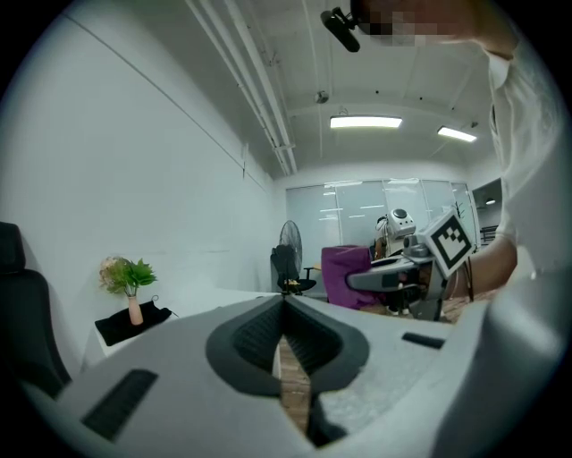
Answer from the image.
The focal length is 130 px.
**At what distance from the camera does the cloth at pixel column 344, row 273 appear?**
about 0.2 m

**what is distance of the point at column 188, row 263 to the camera**
about 0.8 m

**Give me the depth of the point at column 316, row 293.**
about 2.5 m

**The point at column 349, row 237 — depth?**
about 2.6 m

**what depth is the point at column 342, row 217 at**
about 2.6 m

